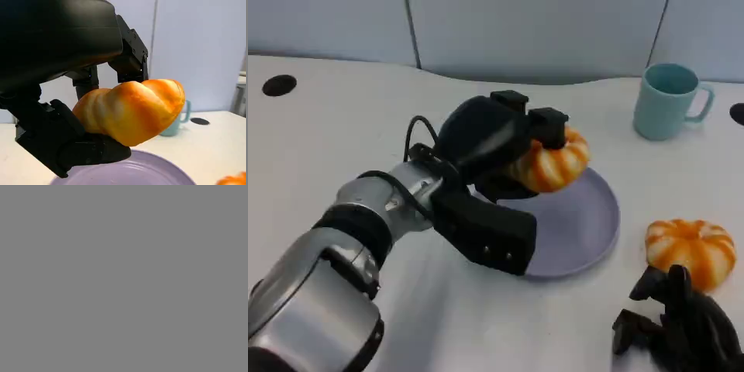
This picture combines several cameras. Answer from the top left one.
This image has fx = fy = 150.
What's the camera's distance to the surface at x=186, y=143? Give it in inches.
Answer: 13in
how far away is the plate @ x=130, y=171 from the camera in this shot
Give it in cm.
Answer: 23cm
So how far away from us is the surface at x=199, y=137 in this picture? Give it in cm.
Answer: 34cm
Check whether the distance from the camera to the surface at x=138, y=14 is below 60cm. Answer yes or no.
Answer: Yes
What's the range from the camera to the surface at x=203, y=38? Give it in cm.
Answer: 43cm
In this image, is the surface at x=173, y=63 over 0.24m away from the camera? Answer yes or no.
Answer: Yes
